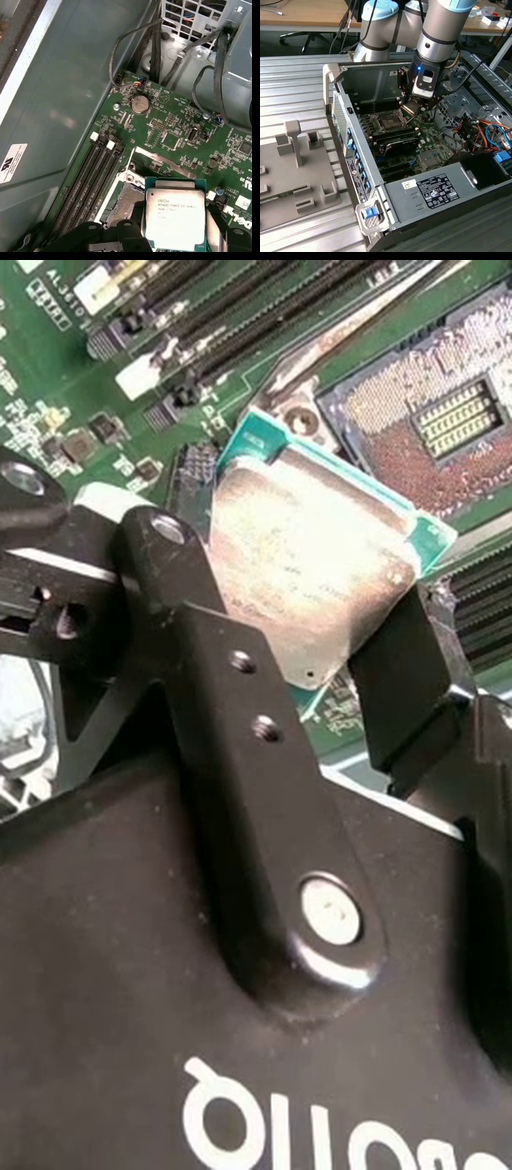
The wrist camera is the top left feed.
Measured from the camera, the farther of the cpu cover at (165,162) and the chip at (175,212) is the cpu cover.
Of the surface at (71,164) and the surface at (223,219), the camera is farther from the surface at (71,164).
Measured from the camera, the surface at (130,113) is 238 millimetres away.
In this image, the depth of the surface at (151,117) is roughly 234 millimetres.
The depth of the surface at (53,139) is 179 millimetres.
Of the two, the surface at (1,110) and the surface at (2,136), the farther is the surface at (2,136).
